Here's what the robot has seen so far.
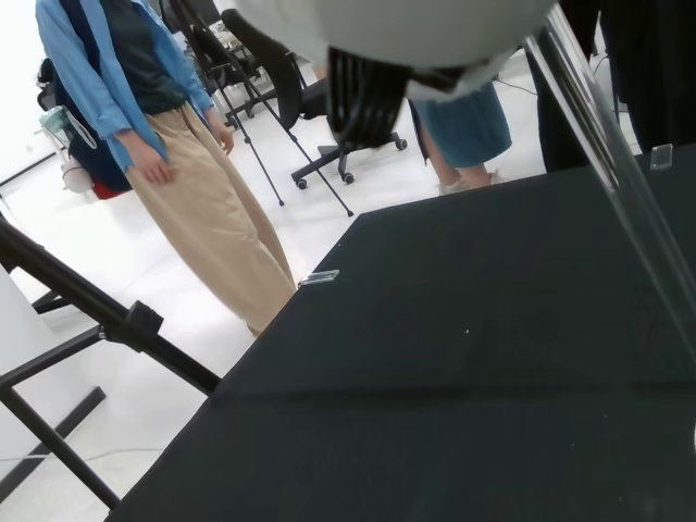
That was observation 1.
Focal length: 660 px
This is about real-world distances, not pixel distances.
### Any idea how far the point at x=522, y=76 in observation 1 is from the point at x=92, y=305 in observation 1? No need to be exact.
3.8m

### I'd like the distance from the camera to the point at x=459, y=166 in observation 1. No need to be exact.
2.5m

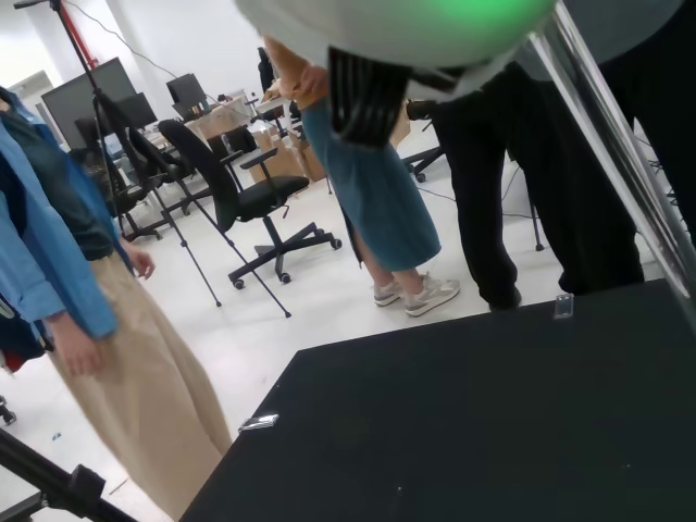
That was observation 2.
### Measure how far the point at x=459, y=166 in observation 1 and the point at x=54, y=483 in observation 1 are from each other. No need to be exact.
1.8m

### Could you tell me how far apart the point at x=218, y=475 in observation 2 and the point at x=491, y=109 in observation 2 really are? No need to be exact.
1.4m

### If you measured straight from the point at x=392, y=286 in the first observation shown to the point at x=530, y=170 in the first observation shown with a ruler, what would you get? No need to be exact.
2.2m

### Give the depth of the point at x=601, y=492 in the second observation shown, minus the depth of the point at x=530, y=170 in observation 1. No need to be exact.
-2.3m

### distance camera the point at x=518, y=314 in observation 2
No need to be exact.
0.7m

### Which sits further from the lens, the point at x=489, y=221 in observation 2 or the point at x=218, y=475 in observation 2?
the point at x=489, y=221 in observation 2

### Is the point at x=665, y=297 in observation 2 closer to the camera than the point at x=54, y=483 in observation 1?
yep

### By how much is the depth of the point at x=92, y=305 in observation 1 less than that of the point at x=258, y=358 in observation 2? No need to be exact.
2.2m

